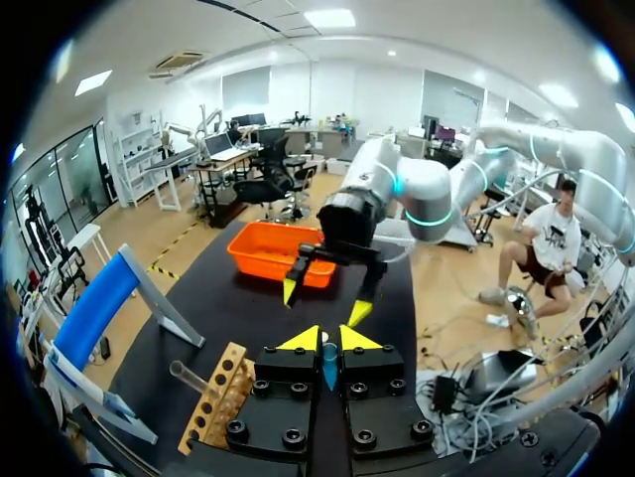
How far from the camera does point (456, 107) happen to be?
3.381 metres

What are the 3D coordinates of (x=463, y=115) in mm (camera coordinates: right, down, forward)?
(3168, -3110, 3429)

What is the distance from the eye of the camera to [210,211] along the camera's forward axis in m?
2.225

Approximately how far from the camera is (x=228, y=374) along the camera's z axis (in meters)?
0.277

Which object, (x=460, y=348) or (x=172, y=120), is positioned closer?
(x=460, y=348)

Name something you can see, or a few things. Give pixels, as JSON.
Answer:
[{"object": "test tube", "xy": [328, 363]}]

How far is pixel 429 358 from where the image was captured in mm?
1090

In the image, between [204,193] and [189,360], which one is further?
[204,193]

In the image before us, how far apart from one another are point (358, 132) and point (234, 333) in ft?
15.993

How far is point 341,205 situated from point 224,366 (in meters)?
0.325

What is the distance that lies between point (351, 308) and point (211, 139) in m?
2.261

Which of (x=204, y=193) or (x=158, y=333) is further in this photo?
(x=204, y=193)

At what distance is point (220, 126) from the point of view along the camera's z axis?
8.155 feet

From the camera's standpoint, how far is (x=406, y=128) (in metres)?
3.988

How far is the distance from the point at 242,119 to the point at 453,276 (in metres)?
5.724

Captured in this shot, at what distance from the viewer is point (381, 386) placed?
6.9 centimetres

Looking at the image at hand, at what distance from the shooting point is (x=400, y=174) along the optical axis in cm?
35.9

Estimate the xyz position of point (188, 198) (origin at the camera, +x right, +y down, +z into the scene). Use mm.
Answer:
(-2283, -826, 2819)
